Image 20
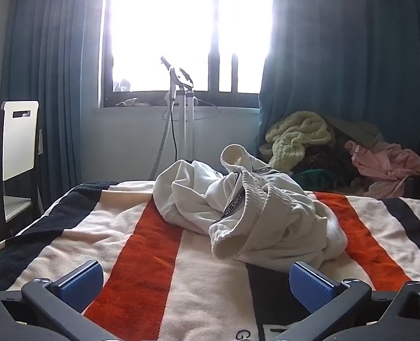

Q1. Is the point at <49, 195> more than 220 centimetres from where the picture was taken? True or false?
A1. False

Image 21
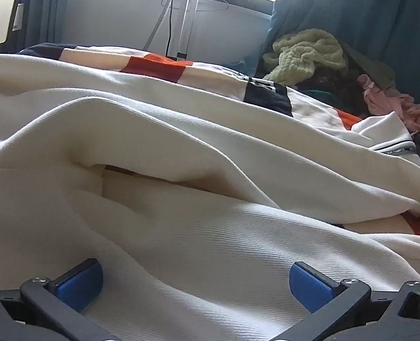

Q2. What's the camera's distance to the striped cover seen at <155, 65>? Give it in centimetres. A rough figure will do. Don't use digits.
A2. Forty-six centimetres

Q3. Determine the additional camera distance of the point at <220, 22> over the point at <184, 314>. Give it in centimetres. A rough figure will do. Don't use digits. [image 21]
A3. One hundred thirty-four centimetres

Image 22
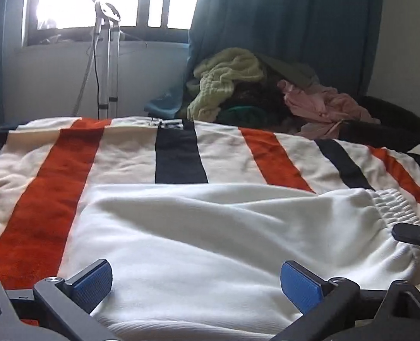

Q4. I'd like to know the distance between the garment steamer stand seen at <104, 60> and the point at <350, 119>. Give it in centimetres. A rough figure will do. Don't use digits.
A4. One hundred thirty-six centimetres

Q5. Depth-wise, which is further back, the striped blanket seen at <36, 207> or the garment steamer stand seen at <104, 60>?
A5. The garment steamer stand

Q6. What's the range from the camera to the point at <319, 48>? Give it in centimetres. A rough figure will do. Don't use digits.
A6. One hundred seventy-nine centimetres

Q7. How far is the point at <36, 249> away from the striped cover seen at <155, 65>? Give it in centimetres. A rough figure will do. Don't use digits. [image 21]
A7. Forty centimetres

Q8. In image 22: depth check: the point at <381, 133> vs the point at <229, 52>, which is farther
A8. The point at <229, 52>

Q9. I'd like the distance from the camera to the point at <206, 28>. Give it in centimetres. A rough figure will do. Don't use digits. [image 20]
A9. One hundred eighty-four centimetres

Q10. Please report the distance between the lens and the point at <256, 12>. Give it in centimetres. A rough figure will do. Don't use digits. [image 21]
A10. One hundred forty-four centimetres

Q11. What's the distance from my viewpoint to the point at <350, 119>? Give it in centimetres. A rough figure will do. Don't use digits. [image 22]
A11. One hundred thirty-seven centimetres

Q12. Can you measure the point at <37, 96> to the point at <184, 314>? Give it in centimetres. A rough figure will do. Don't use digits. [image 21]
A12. Twenty centimetres

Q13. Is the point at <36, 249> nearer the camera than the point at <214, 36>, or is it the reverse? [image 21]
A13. The point at <36, 249>

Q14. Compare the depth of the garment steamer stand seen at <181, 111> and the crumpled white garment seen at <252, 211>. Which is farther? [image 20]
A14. The garment steamer stand

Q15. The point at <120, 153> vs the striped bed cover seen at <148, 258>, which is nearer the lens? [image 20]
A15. The striped bed cover seen at <148, 258>

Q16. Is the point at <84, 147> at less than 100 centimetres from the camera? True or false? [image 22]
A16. True

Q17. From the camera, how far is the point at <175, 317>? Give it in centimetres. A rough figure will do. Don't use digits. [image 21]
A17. Twelve centimetres

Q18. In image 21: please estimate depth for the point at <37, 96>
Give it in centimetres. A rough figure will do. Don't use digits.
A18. Twenty centimetres

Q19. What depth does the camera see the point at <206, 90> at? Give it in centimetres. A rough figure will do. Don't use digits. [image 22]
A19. One hundred thirty-seven centimetres

